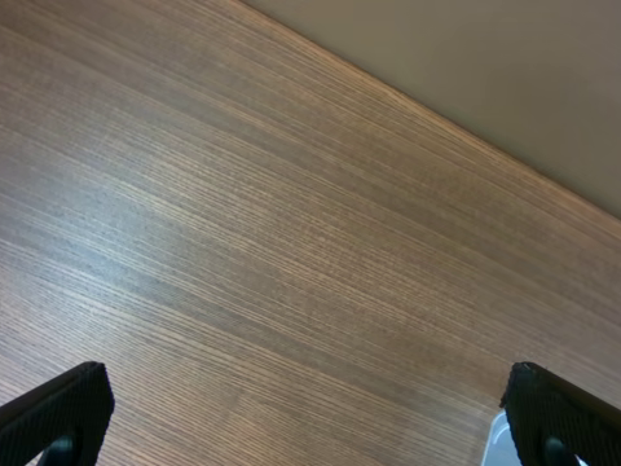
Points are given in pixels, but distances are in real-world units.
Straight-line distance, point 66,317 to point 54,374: 4 centimeters.
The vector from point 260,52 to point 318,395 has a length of 29 centimeters.
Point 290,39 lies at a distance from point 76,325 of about 29 centimeters.
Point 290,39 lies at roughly 37 centimeters from the camera.
